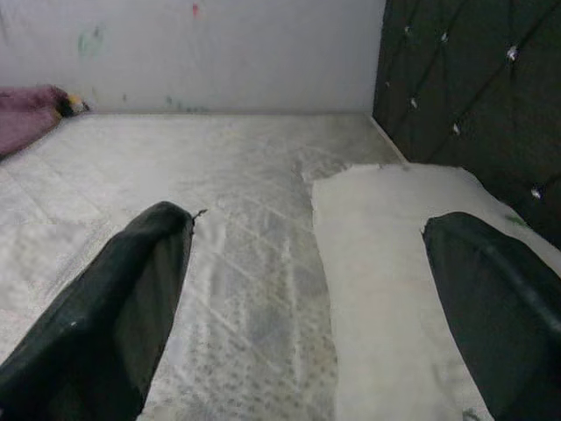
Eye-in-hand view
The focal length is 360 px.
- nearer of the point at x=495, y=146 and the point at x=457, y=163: The point at x=495, y=146.
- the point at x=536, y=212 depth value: 572 millimetres.
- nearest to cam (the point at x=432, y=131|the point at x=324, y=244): The point at x=324, y=244.
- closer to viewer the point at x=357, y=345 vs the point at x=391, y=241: The point at x=357, y=345.
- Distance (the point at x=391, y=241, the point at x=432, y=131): 536 millimetres.
